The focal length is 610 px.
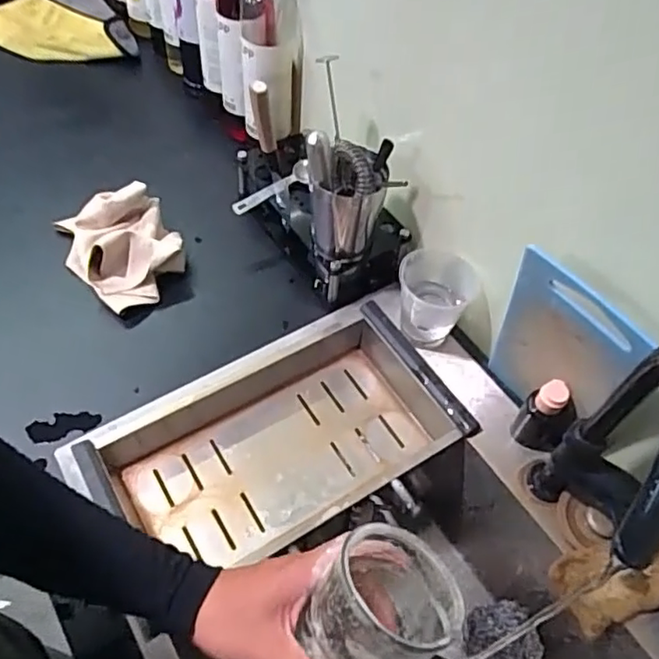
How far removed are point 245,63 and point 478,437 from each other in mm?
552

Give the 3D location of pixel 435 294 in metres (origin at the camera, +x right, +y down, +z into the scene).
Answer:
(0.127, -0.042, 0.730)

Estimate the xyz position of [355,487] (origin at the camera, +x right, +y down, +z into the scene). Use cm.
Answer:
(2.8, 16.7, 64.9)

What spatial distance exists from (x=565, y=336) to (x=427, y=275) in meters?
0.20

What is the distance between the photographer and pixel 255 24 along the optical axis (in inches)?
30.60

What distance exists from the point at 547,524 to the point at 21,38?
3.582 feet

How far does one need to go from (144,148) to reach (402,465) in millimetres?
626

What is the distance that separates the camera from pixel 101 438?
63.3 cm

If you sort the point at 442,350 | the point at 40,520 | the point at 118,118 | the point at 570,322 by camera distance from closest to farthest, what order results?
the point at 40,520, the point at 570,322, the point at 442,350, the point at 118,118

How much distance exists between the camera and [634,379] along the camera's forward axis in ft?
1.53

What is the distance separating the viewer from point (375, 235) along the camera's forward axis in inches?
30.62

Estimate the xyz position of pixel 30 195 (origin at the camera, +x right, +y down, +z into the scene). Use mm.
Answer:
(-406, -182, 832)

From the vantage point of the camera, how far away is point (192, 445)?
70.0cm

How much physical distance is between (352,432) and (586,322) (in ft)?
1.00

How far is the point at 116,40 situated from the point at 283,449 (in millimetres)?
765

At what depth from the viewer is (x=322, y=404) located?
73.7 cm

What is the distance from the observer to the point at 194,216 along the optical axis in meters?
0.84

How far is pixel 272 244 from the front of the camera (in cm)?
81.1

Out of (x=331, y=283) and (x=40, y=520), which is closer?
(x=40, y=520)

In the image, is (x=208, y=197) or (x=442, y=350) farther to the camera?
(x=208, y=197)

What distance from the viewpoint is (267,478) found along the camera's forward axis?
679mm

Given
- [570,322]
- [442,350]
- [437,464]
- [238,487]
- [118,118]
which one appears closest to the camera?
[570,322]

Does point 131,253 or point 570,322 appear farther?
point 131,253
